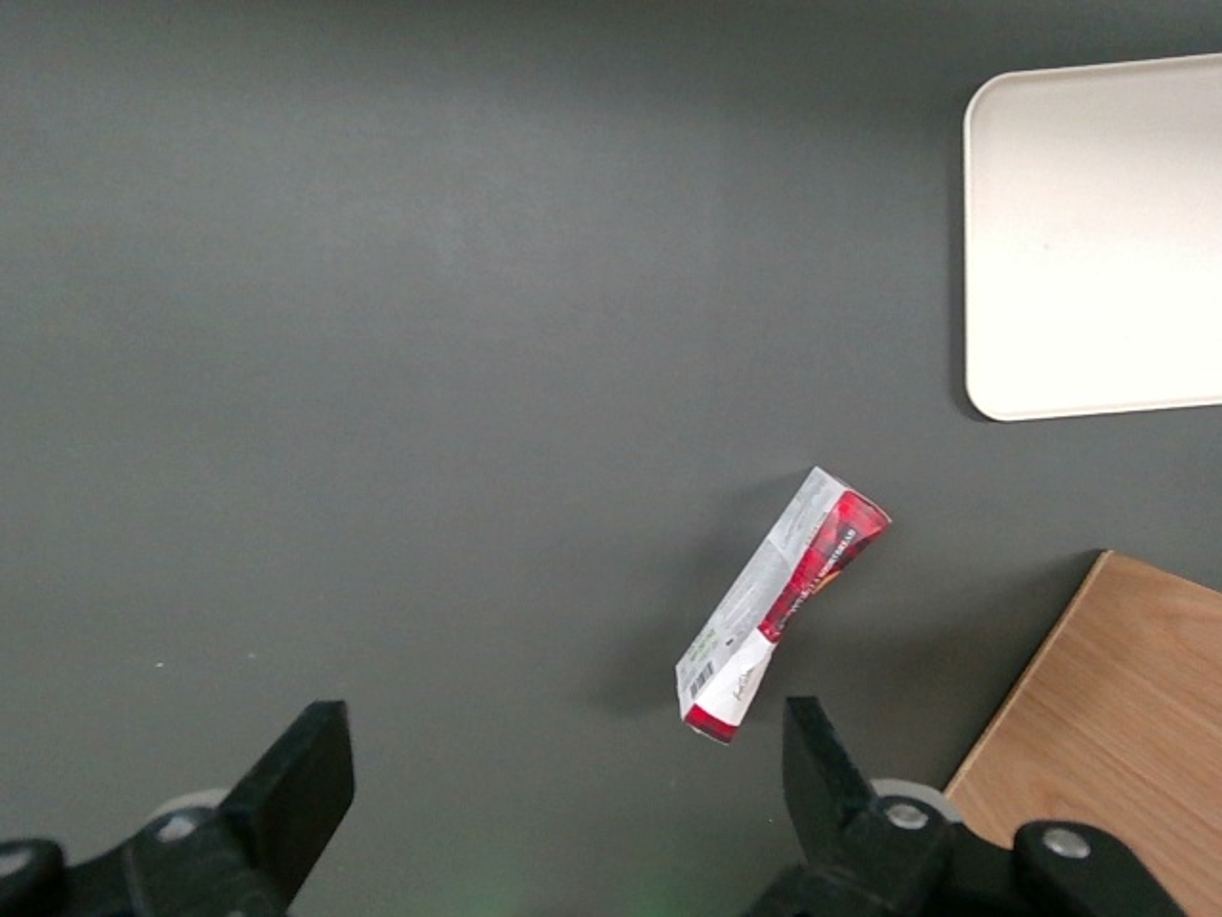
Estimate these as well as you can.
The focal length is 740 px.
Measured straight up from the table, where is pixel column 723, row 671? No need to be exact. 101 millimeters
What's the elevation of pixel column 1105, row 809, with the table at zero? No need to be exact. 149 millimeters
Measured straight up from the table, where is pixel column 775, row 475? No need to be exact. 0 millimeters
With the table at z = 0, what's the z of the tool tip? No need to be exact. 459 millimeters
